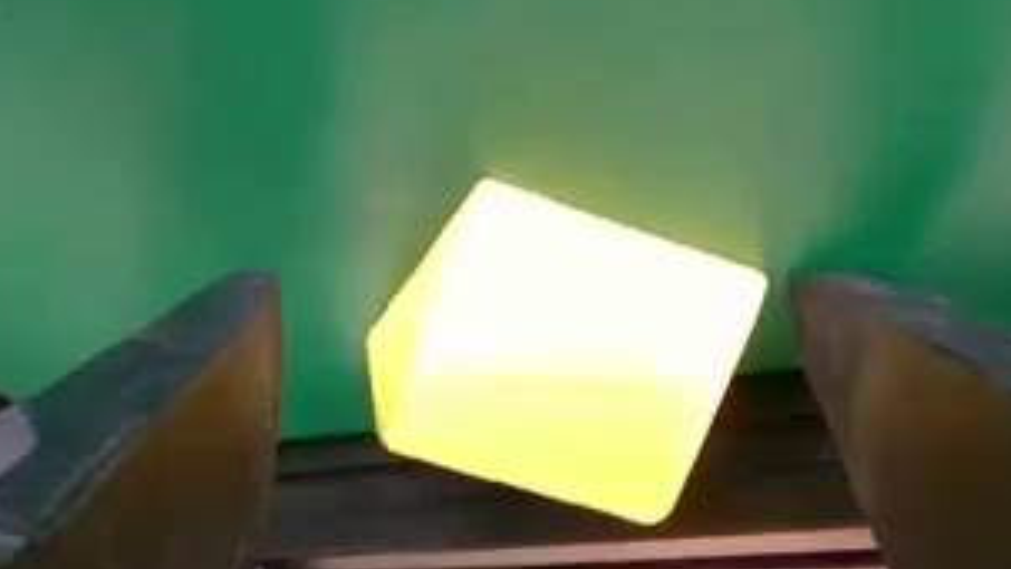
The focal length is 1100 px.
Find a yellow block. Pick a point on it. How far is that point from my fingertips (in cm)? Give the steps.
Where the fingertips would meet: pixel (573, 313), depth ≈ 10.9 cm
Yellow block: pixel (567, 349), depth ≈ 10.1 cm
Ahead = object depth - fingertip depth = 10.1 - 10.9 = -0.8 cm
Right of the fingertips ≈ -0.1 cm
Down from the fingertips ≈ 0.2 cm
Total distance = √(ahead² + right² + down²) = √((-0.8)² + (-0.1)² + 0.2²) = 0.8 cm
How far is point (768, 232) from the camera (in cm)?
10.1
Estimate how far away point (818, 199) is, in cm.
9.5
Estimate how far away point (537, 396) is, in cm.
10.2
